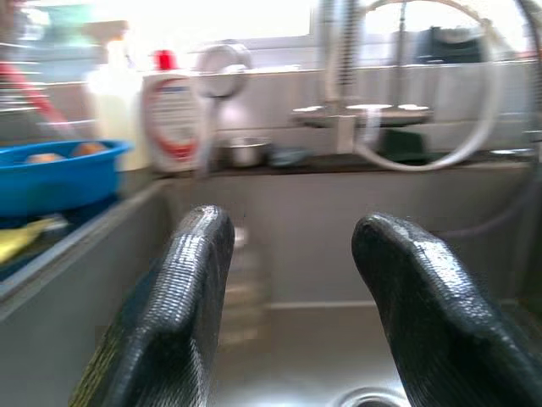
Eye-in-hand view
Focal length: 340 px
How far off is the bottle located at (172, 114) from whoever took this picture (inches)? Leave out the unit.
17.4
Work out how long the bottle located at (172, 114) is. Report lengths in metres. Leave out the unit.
0.158
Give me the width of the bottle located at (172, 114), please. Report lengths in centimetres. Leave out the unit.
7.8
